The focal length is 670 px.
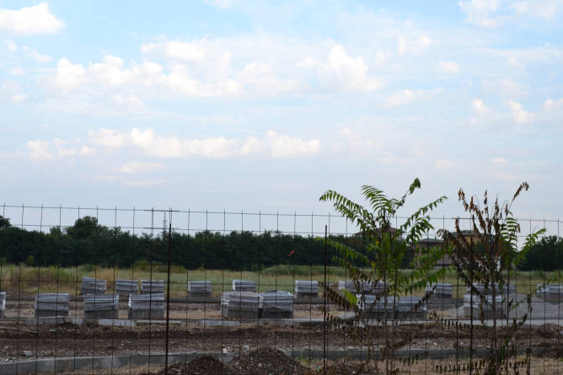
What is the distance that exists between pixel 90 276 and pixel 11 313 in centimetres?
372

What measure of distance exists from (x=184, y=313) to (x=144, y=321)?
331 centimetres

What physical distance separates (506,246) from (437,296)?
685 inches

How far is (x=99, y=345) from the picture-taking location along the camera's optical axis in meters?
14.9

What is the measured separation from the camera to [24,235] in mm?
11549

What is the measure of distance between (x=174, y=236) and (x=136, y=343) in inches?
151

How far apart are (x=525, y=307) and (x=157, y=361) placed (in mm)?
17527

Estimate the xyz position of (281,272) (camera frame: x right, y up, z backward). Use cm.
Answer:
(-2, -313, -2465)

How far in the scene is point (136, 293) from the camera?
2342cm

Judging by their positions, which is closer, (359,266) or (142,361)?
(359,266)

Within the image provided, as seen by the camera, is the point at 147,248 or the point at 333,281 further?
the point at 333,281

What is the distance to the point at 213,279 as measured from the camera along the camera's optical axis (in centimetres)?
3281

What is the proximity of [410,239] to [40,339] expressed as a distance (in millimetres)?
10228

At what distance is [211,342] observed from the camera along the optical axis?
16.0m

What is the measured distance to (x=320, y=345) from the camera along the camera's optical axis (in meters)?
16.2

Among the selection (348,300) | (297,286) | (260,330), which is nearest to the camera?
(348,300)

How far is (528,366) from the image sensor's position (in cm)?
907

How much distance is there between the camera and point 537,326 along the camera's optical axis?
21633mm

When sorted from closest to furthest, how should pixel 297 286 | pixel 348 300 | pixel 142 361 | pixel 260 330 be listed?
1. pixel 348 300
2. pixel 142 361
3. pixel 260 330
4. pixel 297 286

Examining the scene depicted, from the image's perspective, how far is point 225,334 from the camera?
57.8 ft

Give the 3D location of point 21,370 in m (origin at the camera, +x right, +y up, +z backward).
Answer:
(-4.50, -3.17, -11.37)

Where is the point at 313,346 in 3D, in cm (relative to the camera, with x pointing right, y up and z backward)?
(76, -378, -1597)

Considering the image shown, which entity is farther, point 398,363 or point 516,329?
point 398,363
